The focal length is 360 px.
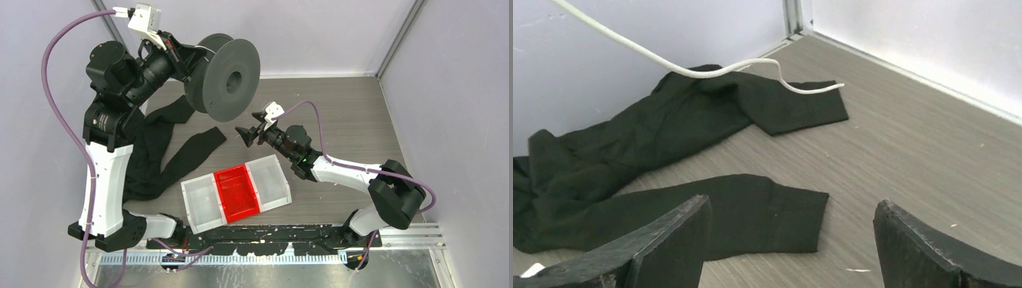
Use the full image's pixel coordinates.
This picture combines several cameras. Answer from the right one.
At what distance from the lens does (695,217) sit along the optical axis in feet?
0.437

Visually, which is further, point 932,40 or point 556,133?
point 556,133

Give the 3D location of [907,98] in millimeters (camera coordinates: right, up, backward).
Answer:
(225, 73, -565)

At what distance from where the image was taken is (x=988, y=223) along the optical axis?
38.2 cm

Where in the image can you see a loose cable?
[674, 67]

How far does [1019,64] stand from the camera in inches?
18.91

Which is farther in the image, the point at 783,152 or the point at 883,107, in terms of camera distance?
the point at 883,107

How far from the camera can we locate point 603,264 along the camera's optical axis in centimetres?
8.2

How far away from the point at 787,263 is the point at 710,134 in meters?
0.243

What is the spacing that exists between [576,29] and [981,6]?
1.965ft

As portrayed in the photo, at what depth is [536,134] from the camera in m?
0.528

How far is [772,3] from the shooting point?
782 millimetres

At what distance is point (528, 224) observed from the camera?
45.6 centimetres

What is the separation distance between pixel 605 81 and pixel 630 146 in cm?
18.9

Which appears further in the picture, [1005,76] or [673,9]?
[673,9]

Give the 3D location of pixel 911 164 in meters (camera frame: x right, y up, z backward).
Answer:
(0.192, -0.027, -0.463)

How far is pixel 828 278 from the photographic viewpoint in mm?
369

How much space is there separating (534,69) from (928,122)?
597 millimetres
